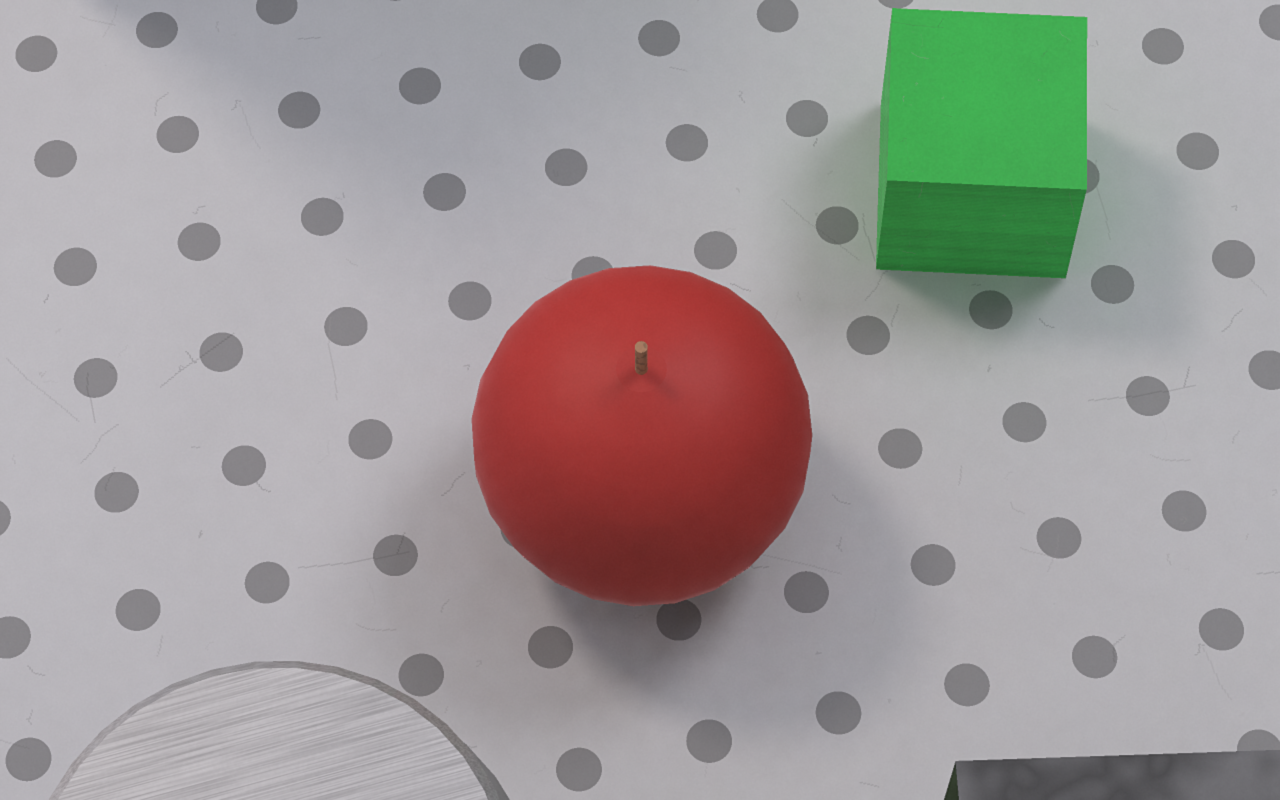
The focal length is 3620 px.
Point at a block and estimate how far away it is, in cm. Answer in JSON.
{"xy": [982, 143], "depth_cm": 76.0}
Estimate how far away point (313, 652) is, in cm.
75.8
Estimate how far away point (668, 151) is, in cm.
80.7
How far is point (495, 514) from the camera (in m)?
0.73
